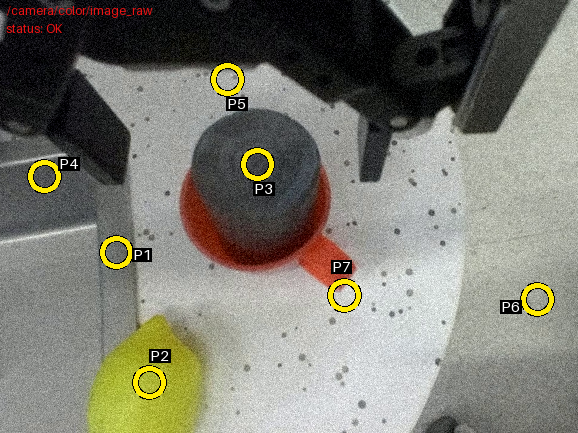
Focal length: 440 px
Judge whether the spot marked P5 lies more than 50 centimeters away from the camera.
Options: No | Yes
No

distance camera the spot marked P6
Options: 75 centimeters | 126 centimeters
75 centimeters

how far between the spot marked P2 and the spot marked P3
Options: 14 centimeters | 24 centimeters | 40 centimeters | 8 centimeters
8 centimeters

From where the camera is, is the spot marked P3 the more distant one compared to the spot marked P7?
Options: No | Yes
No

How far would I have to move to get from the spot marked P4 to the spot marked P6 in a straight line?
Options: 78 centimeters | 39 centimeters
78 centimeters

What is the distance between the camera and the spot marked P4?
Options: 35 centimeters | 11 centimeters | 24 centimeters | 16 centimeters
24 centimeters

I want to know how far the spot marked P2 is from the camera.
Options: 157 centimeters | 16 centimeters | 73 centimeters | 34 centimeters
16 centimeters

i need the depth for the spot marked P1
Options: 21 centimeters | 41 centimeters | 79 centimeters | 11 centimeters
21 centimeters

